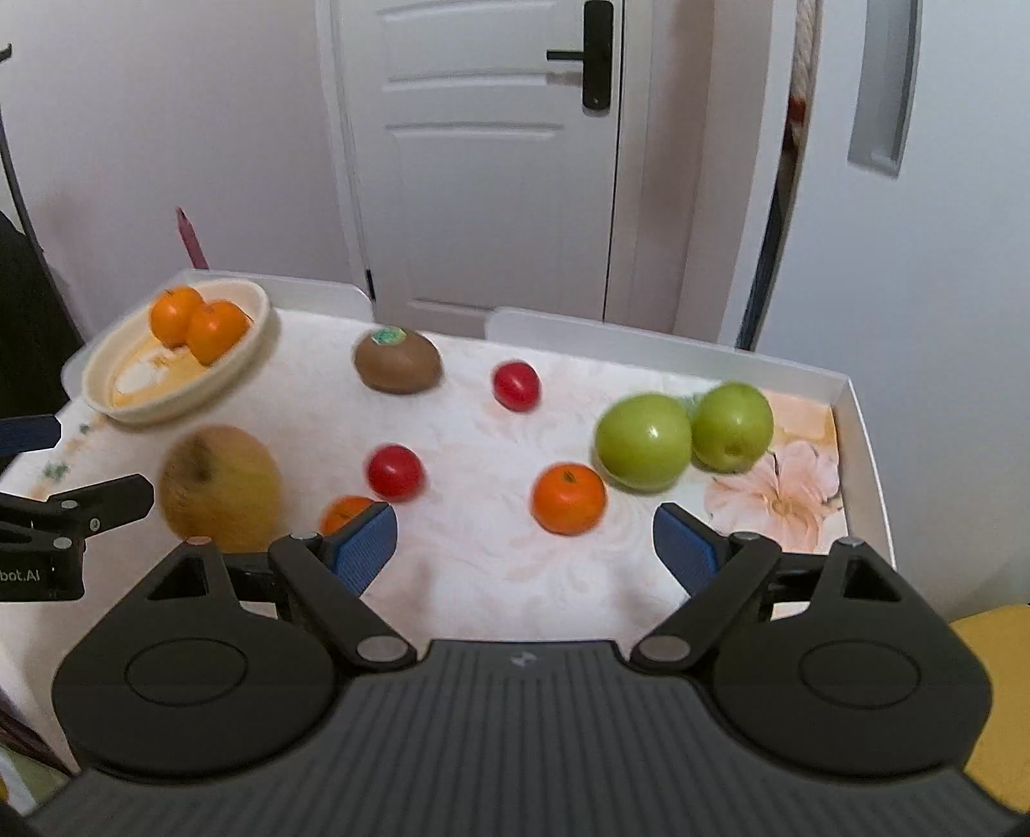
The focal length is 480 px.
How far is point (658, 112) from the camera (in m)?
0.89
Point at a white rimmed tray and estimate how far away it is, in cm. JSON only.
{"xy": [861, 452], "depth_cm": 23.4}
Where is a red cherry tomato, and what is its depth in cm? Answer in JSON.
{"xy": [517, 385], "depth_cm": 30.0}
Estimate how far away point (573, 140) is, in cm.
99.2
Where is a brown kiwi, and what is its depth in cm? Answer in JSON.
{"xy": [398, 361], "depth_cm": 30.6}
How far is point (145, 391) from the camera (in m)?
0.32
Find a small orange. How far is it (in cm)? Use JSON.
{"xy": [568, 499], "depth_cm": 23.0}
